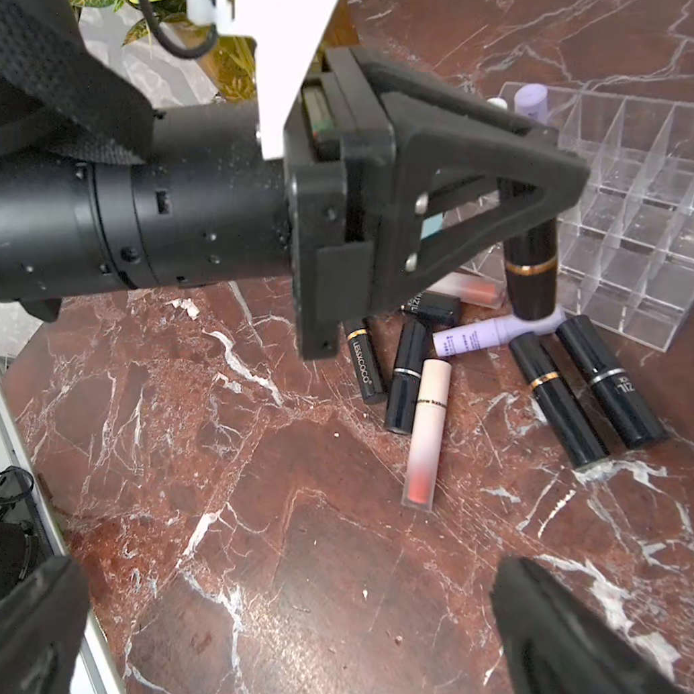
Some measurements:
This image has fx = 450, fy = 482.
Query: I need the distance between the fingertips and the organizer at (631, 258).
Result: Around 0.298 meters to the organizer at (631, 258).
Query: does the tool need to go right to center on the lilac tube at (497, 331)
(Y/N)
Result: Y
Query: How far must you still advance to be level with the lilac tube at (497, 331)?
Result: 0.205 meters forward.
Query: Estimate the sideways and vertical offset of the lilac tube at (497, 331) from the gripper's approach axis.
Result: The gripper should go 0.138 meters right and 0.056 meters down.
